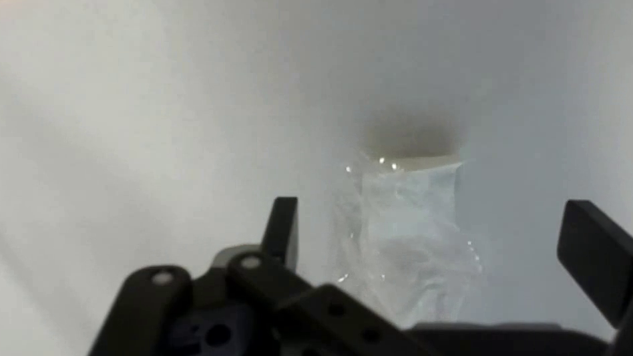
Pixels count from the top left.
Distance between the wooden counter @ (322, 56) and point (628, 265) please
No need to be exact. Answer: Can't see any wooden counter
Which is the far one, point (498, 250) or point (189, 1)? Answer: Point (498, 250)
Compute the norm of the vector from point (17, 101) to the white counter @ (105, 176). No need to be exact. Answer: 5 centimeters
